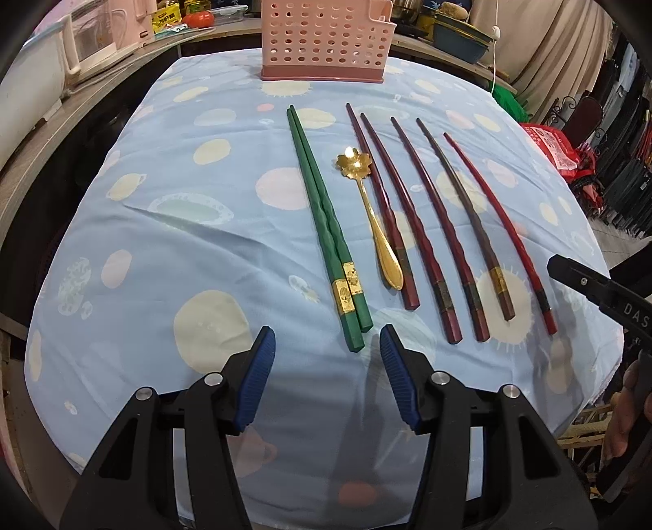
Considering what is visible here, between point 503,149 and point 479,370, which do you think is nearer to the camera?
point 479,370

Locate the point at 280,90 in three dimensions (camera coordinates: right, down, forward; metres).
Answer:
(-0.057, -0.218, 0.256)

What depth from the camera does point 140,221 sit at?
0.486ft

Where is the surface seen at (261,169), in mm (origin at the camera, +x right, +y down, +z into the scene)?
(-51, -74, 180)

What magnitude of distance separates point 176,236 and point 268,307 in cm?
8.2

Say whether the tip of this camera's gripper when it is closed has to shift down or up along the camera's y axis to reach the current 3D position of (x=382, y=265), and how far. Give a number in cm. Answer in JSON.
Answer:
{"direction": "up", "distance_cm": 3.4}

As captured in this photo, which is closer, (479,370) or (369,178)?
(479,370)

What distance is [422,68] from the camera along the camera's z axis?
1.307 ft

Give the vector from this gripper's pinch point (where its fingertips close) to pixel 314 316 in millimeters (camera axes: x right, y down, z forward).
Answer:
(-6, -7, 1)

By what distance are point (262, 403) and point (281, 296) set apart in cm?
5.8

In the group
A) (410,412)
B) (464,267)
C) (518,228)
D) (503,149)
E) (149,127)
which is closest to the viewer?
(410,412)

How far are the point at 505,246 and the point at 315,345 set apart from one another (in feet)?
0.57

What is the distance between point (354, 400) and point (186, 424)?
8.4 cm

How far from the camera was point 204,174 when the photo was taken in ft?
0.57

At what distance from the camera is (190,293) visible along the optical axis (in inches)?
5.09

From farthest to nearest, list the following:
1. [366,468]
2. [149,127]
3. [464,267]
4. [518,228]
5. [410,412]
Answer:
1. [149,127]
2. [518,228]
3. [464,267]
4. [366,468]
5. [410,412]

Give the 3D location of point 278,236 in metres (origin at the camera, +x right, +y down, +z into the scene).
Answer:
(-0.029, -0.017, 0.153)

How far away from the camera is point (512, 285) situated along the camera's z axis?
0.509ft

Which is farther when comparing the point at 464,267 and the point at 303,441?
the point at 464,267

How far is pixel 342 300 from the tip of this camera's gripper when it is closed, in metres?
0.02

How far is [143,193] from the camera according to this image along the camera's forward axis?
0.529ft

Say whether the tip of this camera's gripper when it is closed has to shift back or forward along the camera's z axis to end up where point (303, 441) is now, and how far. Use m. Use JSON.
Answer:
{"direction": "back", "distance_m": 0.030}

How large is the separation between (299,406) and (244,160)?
0.18 m

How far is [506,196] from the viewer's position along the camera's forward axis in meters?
0.21

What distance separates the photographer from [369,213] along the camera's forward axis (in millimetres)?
170

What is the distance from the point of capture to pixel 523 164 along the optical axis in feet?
0.82

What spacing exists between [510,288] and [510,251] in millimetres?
37
